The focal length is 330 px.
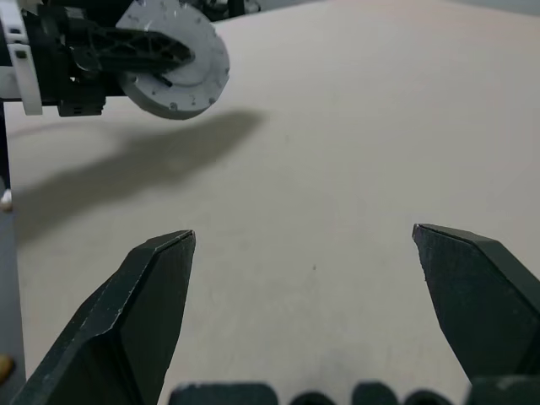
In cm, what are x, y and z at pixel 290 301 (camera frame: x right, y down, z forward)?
(1.2, 4.9, 16.5)

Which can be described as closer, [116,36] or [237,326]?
[237,326]

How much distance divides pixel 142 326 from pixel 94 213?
7.19 inches

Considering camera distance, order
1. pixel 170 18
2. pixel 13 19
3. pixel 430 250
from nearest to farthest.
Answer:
pixel 430 250 < pixel 13 19 < pixel 170 18

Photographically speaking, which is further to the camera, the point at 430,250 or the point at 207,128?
the point at 207,128

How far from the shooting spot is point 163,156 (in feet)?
0.876

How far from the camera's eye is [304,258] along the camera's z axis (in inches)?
7.31

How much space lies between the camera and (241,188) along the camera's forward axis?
0.768 ft

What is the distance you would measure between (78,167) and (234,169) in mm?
126

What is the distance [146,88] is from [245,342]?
0.187 meters

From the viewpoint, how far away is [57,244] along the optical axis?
0.204m

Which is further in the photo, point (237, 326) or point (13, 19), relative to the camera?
point (13, 19)

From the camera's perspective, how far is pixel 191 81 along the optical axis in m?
0.257

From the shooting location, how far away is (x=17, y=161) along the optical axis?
0.274 meters

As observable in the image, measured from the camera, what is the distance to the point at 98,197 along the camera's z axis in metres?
0.234

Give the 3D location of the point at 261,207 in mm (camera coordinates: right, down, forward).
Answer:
(-2, 3, 219)

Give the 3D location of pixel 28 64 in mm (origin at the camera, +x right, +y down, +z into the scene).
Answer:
(-142, -83, 197)

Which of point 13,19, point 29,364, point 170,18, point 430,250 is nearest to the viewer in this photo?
point 430,250

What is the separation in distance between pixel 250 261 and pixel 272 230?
2.6 cm

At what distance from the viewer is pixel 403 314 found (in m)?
0.158

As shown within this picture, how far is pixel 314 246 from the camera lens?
0.630 feet

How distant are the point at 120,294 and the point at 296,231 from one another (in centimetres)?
14.5

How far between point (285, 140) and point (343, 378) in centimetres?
19.0
